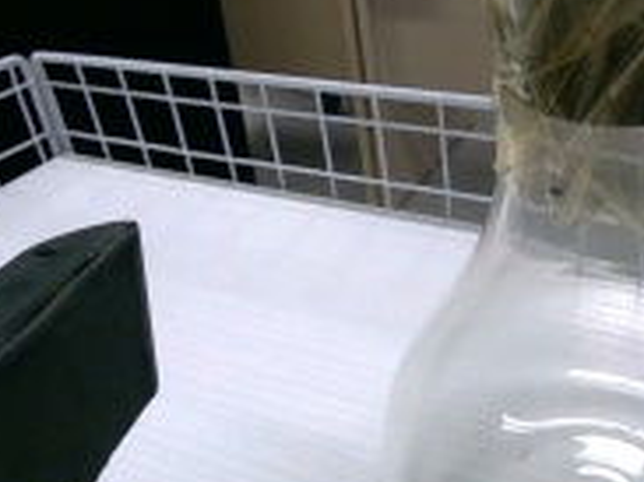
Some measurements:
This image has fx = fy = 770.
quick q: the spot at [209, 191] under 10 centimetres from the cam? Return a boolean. false
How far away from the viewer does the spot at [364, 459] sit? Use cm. 20 centimetres
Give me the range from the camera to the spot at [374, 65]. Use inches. 67 inches
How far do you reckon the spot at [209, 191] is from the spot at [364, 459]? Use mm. 168 millimetres
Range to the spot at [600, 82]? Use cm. 10 centimetres
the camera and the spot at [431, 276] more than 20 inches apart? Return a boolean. false
